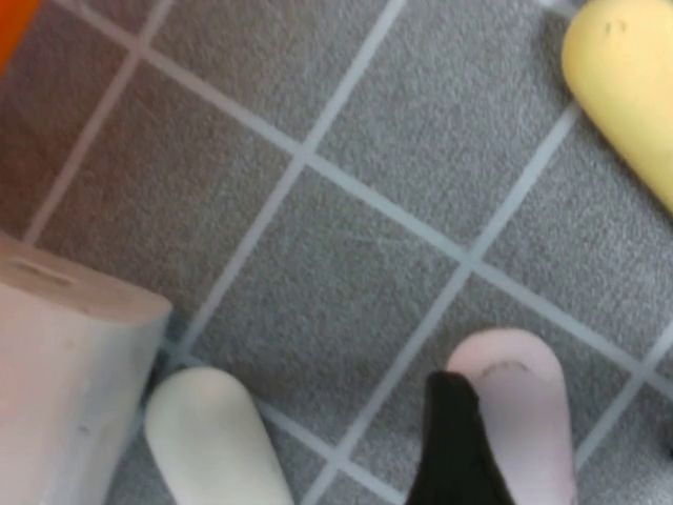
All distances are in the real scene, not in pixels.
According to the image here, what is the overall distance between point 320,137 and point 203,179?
2.6cm

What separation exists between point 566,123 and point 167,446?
102 millimetres

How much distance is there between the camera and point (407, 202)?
13.2 cm

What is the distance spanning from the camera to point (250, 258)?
134 millimetres

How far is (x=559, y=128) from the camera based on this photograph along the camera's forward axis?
12.8 cm

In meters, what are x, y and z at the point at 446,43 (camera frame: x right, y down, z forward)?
(0.023, -0.044, 0.128)

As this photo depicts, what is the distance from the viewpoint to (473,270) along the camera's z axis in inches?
5.19

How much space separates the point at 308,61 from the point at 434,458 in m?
0.084

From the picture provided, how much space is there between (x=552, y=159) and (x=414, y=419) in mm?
61

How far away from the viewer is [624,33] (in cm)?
11.2

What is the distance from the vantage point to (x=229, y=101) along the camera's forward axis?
5.19 inches

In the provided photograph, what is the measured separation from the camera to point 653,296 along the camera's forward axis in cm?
13.0

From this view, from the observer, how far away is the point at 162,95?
0.436 ft

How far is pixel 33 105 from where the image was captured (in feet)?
0.443

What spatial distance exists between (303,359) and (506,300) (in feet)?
0.146

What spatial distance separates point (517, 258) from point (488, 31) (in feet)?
0.151

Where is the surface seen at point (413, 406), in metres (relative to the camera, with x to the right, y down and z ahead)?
(0.017, 0.031, 0.135)

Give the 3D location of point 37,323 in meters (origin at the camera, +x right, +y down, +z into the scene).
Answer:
(-0.048, 0.010, 0.105)
